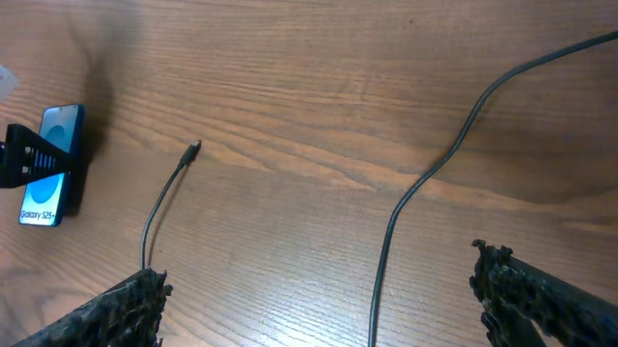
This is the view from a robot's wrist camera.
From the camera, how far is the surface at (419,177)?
Close to 10.4 in.
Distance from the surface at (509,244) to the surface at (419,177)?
Best guess: 3.2 in.
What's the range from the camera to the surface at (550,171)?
It's roughly 9.3 in from the lens.
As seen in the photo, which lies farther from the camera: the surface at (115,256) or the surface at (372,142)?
The surface at (115,256) is further.
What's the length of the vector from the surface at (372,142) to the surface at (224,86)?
Estimated: 7.2 in.
